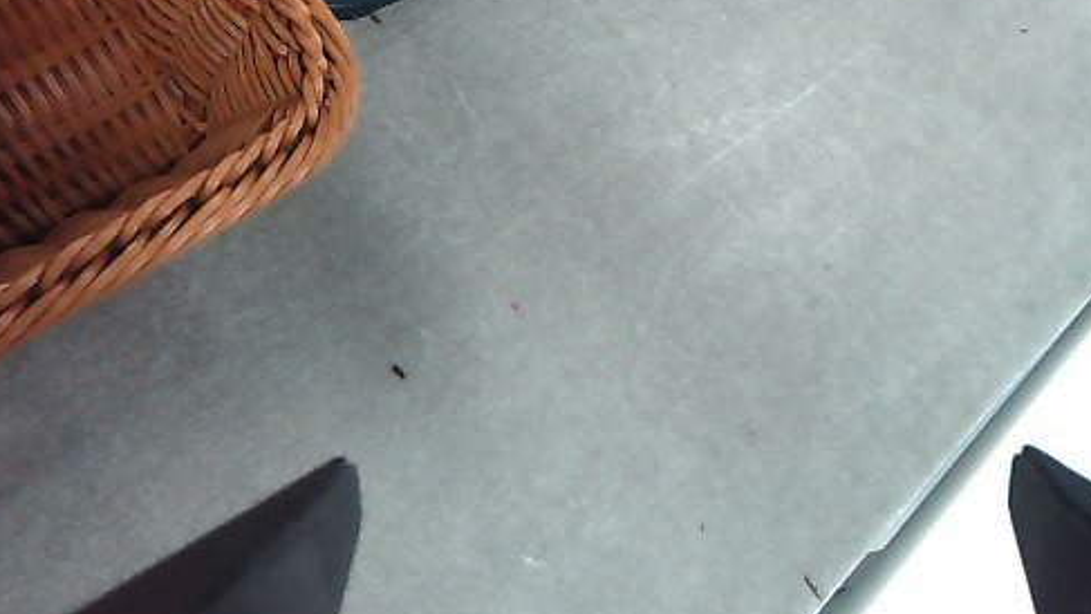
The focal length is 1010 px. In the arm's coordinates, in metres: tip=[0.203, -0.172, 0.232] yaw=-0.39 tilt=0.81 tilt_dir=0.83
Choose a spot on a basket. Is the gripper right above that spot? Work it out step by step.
Basket: pixel (157, 79)
Where the gripper would land: (455, 591)
Offset right in the picture: about -0.103 m
Offset up in the picture: about 0.143 m
Picture right, in the arm's axes = (cos(yaw), sin(yaw)) = (cos(-0.39), sin(-0.39)) = (0.925, -0.380)
Picture up, in the arm's axes = (-sin(yaw), cos(yaw)) = (0.380, 0.925)
Move = offset right * picture right + offset up * picture up = -0.103 * (0.925, -0.380) + 0.143 * (0.380, 0.925) = (-0.041, 0.171) m
New position = tip + move = (0.203, -0.172) + (-0.041, 0.171) = (0.162, -0.001) m
Distance to move = sqrt((-0.041)^2 + 0.171^2) = 0.176 m
Lined up (within 0.02 m)? 0.176 >= 0.02, so no
